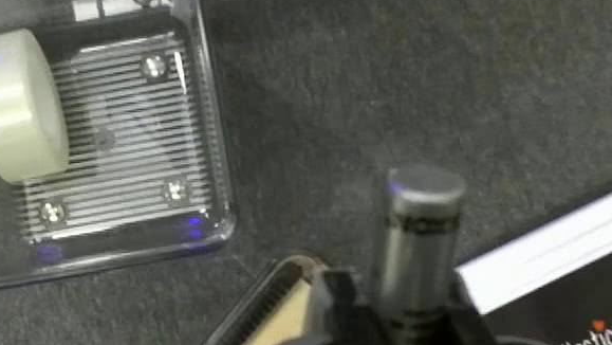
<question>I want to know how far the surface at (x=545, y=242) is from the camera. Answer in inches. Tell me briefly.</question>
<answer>The surface at (x=545, y=242) sits 12.1 inches from the camera.</answer>
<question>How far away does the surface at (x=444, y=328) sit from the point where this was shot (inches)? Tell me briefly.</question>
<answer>The distance between the lens and the surface at (x=444, y=328) is 6.0 inches.</answer>
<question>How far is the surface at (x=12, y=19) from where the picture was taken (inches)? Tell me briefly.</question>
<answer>The distance from the camera to the surface at (x=12, y=19) is 12.0 inches.</answer>
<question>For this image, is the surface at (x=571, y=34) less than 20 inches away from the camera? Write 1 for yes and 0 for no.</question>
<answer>1</answer>
